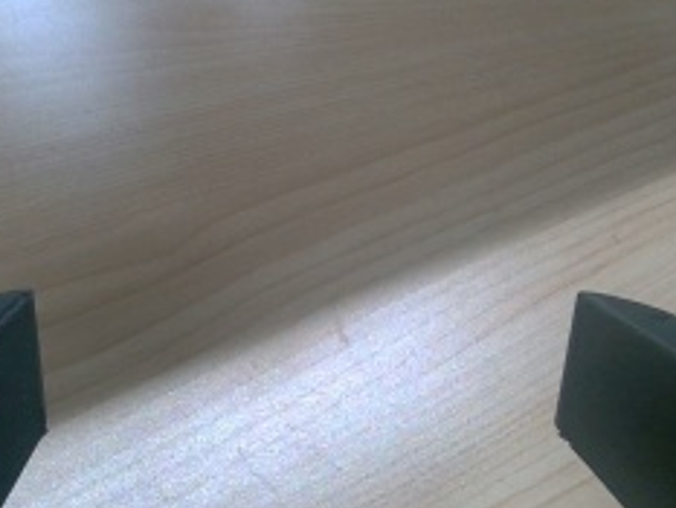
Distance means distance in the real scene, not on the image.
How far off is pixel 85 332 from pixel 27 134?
0.071 metres

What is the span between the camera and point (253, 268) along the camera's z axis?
6.37 inches

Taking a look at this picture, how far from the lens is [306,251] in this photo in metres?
0.170

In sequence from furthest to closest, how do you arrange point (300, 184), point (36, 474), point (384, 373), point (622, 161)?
point (622, 161), point (300, 184), point (384, 373), point (36, 474)

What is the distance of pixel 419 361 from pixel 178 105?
108 millimetres

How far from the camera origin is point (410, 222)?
0.609 feet

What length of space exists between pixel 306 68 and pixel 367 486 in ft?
0.479

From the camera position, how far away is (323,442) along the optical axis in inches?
5.37

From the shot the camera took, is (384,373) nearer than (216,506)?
No

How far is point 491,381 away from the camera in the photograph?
0.516 ft

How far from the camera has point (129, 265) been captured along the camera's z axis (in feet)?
0.503

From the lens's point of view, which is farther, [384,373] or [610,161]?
[610,161]

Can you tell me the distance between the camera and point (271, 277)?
0.161m

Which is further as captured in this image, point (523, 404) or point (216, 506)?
point (523, 404)

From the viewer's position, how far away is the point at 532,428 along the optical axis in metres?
0.152

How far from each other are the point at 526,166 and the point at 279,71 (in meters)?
0.087

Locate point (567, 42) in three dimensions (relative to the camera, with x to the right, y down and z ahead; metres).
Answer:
(0.090, -0.084, 0.270)

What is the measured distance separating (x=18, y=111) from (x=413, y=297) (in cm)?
12.7

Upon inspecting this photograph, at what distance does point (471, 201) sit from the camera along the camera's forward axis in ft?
0.646

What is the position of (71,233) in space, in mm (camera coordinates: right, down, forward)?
(-69, -5, 155)

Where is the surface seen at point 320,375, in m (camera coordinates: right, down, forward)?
(-0.004, 0.028, 0.147)

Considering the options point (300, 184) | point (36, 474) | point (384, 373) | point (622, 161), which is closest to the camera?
point (36, 474)

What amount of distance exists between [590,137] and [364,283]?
11.2 centimetres
